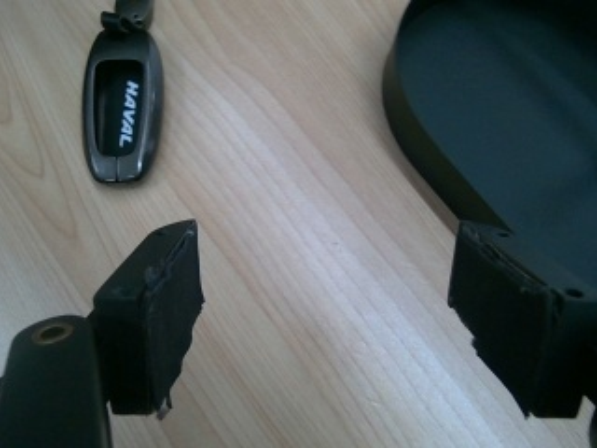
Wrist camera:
1. Determine whether the glossy dark key fob at (122, 94) is narrower than 50 millimeters. Answer yes or no.
yes
2. How much distance separates the camera from the glossy dark key fob at (122, 94)? Tell me briefly.
It's 209 millimeters away.
